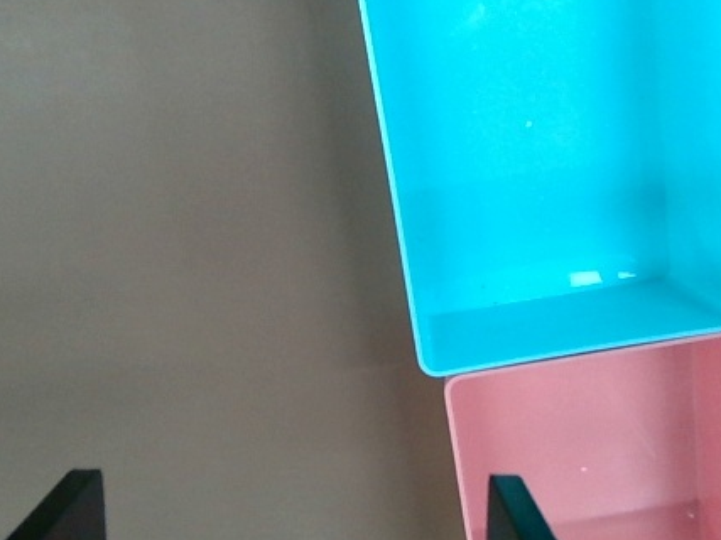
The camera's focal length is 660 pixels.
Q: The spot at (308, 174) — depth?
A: Approximately 21.3 inches.
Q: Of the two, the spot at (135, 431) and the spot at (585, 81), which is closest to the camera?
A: The spot at (585, 81).
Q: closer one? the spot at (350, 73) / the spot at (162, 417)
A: The spot at (350, 73).
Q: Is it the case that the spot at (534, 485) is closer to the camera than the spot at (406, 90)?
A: No.
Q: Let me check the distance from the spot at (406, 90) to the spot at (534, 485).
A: Approximately 15.1 inches.
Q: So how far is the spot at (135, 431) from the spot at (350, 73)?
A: Approximately 14.8 inches.
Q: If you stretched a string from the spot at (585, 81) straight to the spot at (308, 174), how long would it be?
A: Approximately 9.3 inches.
